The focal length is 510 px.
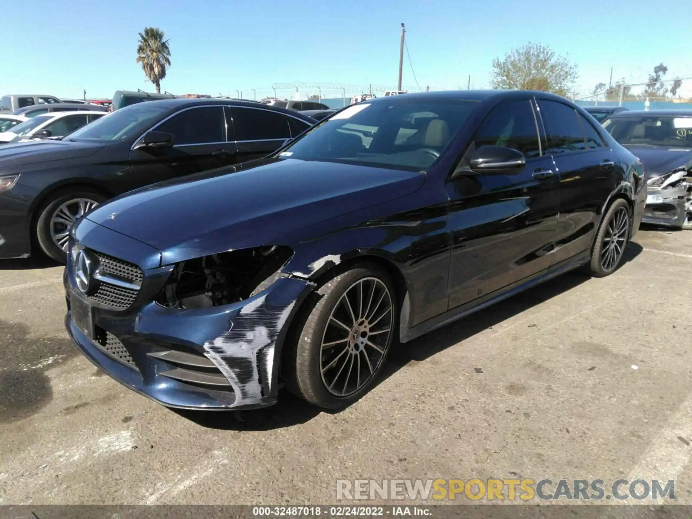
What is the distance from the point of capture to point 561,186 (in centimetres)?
379

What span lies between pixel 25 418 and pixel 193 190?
1.44 metres

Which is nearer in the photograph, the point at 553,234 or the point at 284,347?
the point at 284,347

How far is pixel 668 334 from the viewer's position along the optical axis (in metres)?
3.66

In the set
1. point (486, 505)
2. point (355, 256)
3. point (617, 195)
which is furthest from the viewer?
point (617, 195)

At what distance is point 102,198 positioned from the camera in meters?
5.14

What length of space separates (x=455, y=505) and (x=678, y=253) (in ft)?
16.7

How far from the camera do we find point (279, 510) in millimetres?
2037

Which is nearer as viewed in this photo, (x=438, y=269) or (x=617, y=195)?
(x=438, y=269)

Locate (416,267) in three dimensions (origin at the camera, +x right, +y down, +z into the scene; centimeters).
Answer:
(38, 5, 277)

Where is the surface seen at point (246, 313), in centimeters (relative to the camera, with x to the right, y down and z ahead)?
(-43, 23, 219)

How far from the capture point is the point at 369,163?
10.3 ft

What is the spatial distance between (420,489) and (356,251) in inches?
42.7

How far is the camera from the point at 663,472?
226cm

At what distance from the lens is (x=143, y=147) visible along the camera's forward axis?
17.0ft

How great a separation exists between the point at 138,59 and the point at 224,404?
50.8 m

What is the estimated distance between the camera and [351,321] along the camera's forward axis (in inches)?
102

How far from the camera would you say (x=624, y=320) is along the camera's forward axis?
3904 millimetres

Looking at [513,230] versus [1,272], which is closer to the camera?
[513,230]

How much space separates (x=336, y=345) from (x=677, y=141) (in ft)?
23.2

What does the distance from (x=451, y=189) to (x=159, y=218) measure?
62.9 inches

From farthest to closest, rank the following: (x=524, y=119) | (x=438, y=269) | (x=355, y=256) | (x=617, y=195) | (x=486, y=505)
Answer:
(x=617, y=195) > (x=524, y=119) > (x=438, y=269) > (x=355, y=256) > (x=486, y=505)

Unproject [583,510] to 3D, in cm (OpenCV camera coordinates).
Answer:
(95, 101, 205)
